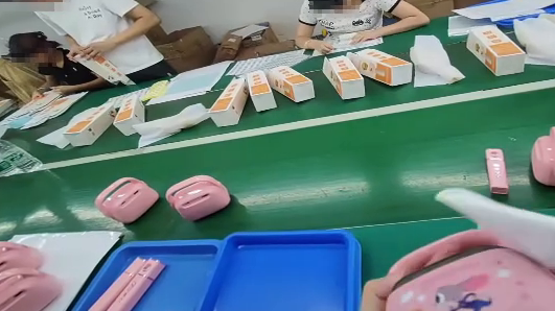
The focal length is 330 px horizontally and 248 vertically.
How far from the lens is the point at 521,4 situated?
3.372ft

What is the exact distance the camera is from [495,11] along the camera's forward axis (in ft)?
3.461

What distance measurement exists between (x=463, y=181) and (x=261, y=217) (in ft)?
1.443

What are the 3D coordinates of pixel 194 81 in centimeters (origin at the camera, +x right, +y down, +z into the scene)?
(-40.5, -48.1, 158.8)

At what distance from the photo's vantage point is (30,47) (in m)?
2.076

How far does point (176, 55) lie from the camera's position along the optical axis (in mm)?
3221

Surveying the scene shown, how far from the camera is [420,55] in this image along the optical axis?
3.195 ft

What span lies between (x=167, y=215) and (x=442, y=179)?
0.689 metres

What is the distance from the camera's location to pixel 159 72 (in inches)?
76.82

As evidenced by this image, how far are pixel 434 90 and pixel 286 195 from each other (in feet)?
1.913

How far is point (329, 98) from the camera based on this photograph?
1.042 meters

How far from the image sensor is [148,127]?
1.256m

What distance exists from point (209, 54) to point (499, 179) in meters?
3.444

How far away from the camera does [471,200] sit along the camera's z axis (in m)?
0.212

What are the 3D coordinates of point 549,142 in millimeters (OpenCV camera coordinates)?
(488, -28, 549)

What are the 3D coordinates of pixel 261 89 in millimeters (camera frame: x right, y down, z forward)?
(-58, -306, 1119)

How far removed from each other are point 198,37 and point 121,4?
182.3 cm
